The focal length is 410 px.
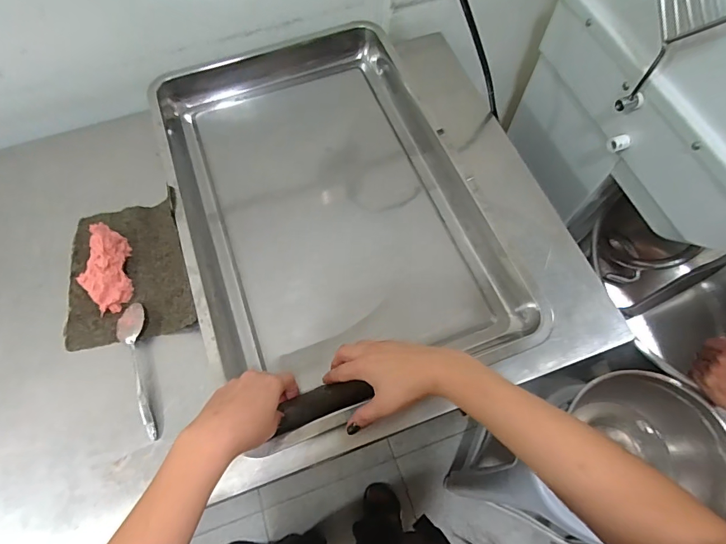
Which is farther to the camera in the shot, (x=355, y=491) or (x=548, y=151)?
(x=355, y=491)

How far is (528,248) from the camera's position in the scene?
1.842ft

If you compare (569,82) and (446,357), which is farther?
(569,82)

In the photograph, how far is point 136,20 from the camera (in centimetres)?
60.3

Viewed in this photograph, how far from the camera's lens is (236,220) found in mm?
593

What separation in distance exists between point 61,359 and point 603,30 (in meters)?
0.893

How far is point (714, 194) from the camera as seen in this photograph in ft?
1.827

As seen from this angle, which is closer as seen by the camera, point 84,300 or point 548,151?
point 84,300

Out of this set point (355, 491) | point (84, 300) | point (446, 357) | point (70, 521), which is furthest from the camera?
point (355, 491)

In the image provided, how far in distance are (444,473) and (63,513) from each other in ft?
3.087

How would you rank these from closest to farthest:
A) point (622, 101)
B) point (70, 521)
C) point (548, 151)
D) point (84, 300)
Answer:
point (70, 521) < point (84, 300) < point (622, 101) < point (548, 151)

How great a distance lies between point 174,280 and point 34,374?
0.195 meters

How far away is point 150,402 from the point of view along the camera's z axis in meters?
0.489

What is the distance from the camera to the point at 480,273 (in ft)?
1.797

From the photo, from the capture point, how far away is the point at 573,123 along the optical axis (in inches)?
30.40

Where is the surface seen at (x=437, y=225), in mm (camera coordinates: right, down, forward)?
(105, -65, 577)

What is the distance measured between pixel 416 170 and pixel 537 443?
0.427 m

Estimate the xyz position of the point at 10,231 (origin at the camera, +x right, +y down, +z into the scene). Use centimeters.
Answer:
(-50.2, -5.8, 58.1)

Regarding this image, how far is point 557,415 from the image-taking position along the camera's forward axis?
0.331m

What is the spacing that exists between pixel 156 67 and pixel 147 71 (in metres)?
0.016

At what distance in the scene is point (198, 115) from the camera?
2.151 feet

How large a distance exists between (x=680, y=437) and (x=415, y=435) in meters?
0.660

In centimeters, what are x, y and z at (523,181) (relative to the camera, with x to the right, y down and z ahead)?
(24.1, -13.6, 61.2)
